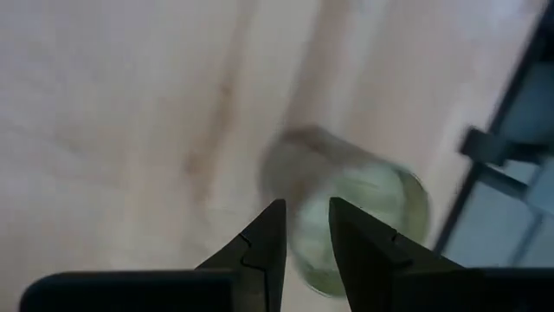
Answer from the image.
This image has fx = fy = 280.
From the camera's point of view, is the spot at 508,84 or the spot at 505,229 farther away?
The spot at 505,229.
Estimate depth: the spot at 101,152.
18.0 cm.
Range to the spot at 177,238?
21.0 cm.
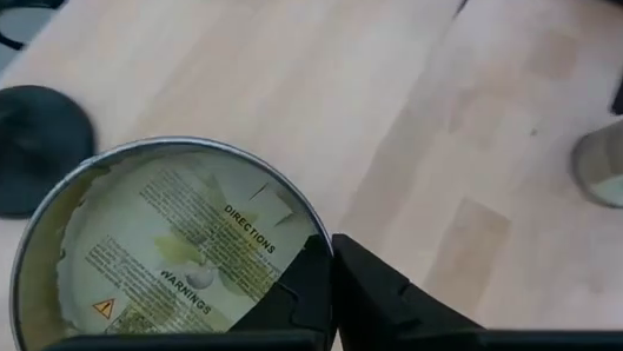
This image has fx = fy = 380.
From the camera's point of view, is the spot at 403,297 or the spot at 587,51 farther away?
The spot at 587,51.
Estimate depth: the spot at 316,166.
19.6 cm.
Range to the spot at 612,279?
35.2 cm.
